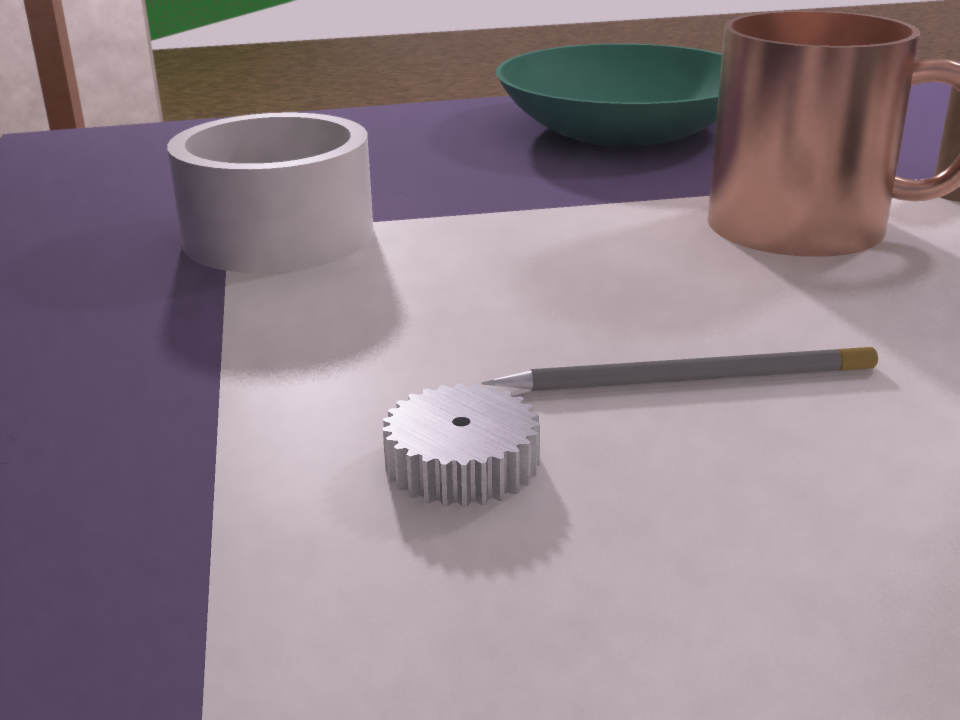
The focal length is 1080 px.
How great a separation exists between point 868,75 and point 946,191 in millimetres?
77

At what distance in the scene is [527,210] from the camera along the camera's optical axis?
551mm

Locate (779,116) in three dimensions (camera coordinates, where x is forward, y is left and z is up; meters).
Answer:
(0.468, -0.130, 0.105)

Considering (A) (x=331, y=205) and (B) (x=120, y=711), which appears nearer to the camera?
(B) (x=120, y=711)

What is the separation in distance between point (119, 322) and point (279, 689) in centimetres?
22.8

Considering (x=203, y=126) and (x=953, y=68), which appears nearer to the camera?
(x=953, y=68)

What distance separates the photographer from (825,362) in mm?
390

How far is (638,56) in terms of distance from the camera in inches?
28.62

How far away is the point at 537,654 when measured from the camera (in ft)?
0.880

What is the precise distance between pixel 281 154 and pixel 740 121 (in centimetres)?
22.5

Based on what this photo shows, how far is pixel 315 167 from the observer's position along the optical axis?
0.470 m

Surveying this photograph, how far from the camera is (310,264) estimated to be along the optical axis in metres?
0.488

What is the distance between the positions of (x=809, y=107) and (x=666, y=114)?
0.478ft

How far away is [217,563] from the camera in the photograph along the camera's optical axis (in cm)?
30.2

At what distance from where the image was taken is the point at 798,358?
38.9 centimetres

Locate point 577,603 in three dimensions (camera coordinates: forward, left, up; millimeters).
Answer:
(285, -26, -64)

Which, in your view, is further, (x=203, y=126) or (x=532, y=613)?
(x=203, y=126)
